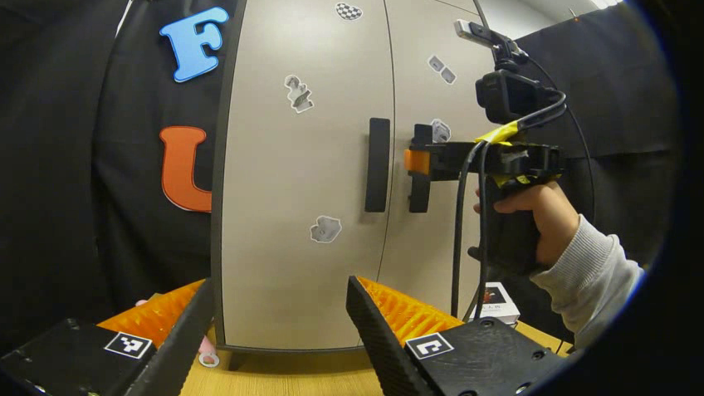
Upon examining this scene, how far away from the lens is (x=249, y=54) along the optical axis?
11.85 inches

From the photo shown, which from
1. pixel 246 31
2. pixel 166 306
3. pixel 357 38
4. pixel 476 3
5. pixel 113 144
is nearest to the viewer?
pixel 166 306

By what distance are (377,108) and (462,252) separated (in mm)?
328

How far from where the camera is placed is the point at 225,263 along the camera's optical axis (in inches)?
13.53

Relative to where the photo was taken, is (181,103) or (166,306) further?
(181,103)

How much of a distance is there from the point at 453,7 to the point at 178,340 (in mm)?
664

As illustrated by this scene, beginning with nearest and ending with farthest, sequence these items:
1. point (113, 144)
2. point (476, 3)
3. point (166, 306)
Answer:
1. point (166, 306)
2. point (476, 3)
3. point (113, 144)

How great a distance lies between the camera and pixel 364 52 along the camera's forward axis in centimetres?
35.0

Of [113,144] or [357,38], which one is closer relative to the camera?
[357,38]

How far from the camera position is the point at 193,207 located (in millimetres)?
669

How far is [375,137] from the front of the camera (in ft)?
1.12

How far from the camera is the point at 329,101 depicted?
13.67 inches

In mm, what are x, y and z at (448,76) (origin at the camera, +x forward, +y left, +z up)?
(395, -183, 228)

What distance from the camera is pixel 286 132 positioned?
33.7 cm

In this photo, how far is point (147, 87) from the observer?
549 millimetres

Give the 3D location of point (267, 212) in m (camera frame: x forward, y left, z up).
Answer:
(0.348, 0.115, -0.024)

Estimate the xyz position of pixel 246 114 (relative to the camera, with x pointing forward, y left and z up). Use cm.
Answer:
(31.7, 14.0, 12.7)

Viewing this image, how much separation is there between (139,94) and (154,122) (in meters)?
0.12

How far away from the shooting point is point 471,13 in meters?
0.40

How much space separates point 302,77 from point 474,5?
0.48 m

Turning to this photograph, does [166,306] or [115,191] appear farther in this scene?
[115,191]

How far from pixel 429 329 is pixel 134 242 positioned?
0.86 meters

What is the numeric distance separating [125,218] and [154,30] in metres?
0.74
